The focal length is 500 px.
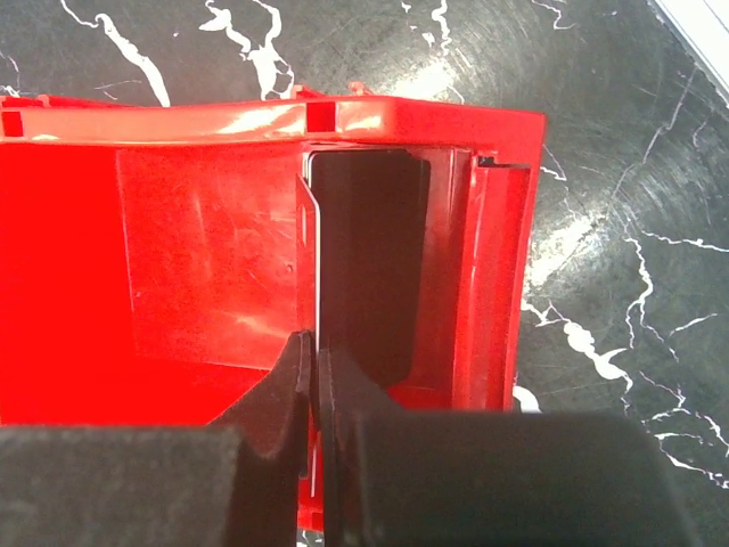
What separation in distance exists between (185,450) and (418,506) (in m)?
0.015

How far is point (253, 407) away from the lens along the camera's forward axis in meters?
0.085

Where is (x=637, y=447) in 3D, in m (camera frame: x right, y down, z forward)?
(0.018, 0.011, 0.034)

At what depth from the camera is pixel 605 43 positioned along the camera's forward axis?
17.1 centimetres

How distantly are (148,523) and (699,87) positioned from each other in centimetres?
20.2

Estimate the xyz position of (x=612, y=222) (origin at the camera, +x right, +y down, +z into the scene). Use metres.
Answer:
(0.088, -0.018, 0.184)

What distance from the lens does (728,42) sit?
166mm

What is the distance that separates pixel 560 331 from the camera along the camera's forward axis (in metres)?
0.197

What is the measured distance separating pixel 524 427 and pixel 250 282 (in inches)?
7.21

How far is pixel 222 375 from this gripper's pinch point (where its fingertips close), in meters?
0.077

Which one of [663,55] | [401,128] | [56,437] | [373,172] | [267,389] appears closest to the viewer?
[56,437]

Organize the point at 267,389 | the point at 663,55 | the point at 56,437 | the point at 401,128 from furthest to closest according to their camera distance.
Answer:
the point at 663,55 → the point at 401,128 → the point at 267,389 → the point at 56,437

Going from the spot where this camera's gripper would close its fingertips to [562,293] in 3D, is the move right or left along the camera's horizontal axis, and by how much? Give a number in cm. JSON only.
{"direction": "right", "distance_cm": 9.4}

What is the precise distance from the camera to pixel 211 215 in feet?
0.662

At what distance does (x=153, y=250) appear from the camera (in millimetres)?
209

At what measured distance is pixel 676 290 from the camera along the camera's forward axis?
0.611 ft

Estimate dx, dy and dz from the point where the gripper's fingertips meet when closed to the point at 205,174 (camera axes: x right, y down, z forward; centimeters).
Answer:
(-4.5, -5.9, 4.9)

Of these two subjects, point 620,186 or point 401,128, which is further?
point 620,186

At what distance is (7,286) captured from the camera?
166mm

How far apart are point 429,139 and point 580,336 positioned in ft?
0.367

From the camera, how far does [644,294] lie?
0.188m

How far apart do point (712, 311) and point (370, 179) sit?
136mm

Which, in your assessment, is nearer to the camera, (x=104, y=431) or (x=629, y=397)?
(x=104, y=431)

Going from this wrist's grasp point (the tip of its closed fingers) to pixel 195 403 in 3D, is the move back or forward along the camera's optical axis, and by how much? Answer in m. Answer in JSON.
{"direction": "forward", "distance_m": 0.040}

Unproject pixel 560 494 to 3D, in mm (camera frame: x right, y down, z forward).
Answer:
(12, 14, 31)

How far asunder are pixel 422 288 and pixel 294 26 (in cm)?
11.1
